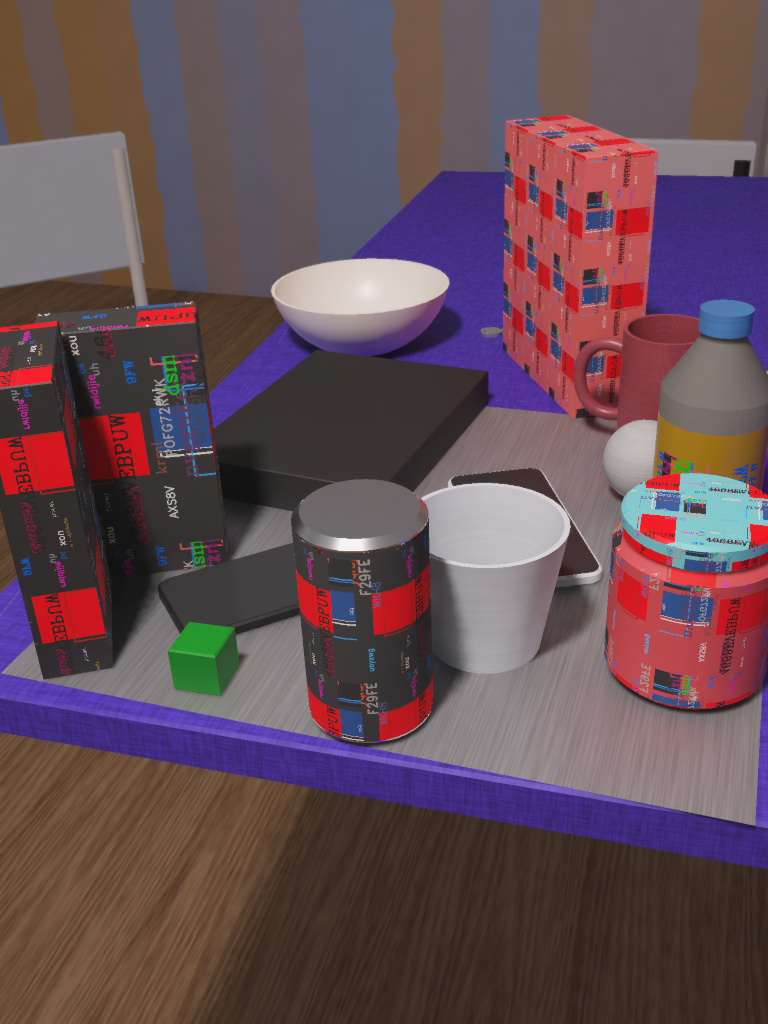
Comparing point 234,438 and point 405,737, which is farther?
point 234,438

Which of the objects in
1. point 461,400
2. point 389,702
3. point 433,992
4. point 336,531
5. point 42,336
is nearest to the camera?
point 336,531

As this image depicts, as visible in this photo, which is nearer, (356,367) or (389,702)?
(389,702)

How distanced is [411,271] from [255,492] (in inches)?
15.83

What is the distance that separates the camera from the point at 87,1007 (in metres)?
1.402

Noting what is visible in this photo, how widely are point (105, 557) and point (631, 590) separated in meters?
0.328

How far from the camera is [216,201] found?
3.822 metres

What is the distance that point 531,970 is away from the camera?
1.422 meters

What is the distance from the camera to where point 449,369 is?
89.6cm

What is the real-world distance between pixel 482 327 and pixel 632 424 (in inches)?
14.41

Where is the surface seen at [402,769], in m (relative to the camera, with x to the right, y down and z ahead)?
(0.009, 0.129, 0.534)

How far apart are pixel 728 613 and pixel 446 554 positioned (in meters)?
0.169

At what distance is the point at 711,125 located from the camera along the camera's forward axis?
314.9 centimetres

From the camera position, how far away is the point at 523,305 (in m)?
0.940

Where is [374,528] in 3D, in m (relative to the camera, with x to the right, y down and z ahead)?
(-0.004, 0.008, 0.492)

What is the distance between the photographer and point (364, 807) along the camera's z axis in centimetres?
169.2

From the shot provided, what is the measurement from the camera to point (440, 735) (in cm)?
54.8
